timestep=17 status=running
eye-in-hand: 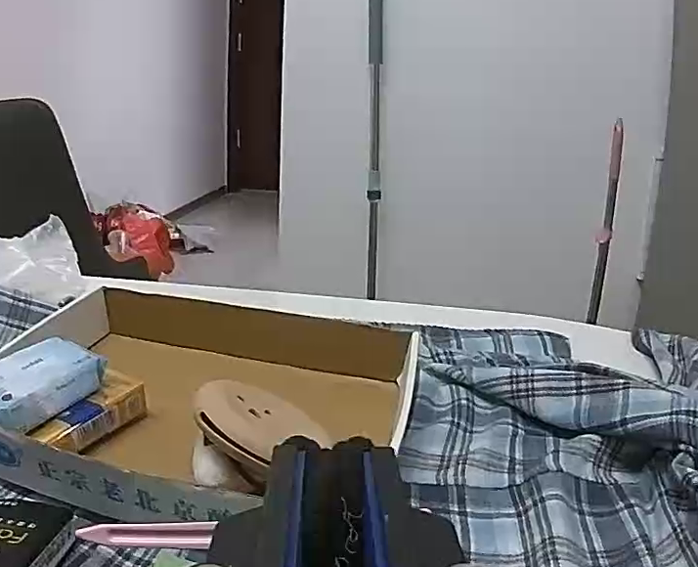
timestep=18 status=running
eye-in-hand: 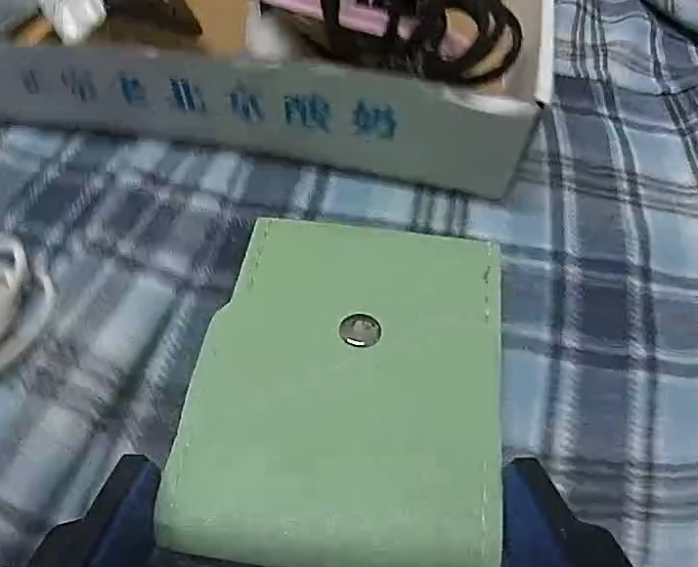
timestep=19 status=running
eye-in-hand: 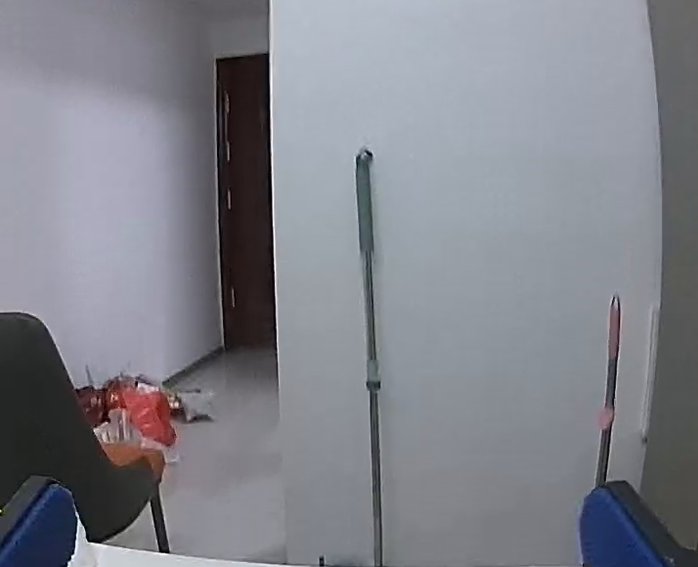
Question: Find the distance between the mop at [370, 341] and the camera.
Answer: 1.454 meters

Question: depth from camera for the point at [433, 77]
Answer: 1.379 meters

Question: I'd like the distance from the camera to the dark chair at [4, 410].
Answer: 0.946 meters

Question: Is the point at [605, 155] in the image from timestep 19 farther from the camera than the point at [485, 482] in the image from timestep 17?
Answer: Yes

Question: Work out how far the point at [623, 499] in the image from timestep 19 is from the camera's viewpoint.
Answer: 0.099 meters

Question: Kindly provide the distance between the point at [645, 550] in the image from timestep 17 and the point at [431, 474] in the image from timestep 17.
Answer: 0.126 meters

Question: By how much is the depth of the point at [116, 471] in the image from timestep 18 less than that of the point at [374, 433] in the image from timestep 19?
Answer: 1.374 meters

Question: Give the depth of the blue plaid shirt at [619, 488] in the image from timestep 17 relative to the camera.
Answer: 0.306 meters

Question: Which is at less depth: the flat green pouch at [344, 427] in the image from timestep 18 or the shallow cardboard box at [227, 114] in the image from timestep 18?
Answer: The flat green pouch

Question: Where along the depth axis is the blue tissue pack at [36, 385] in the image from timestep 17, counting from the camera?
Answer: 0.289 meters

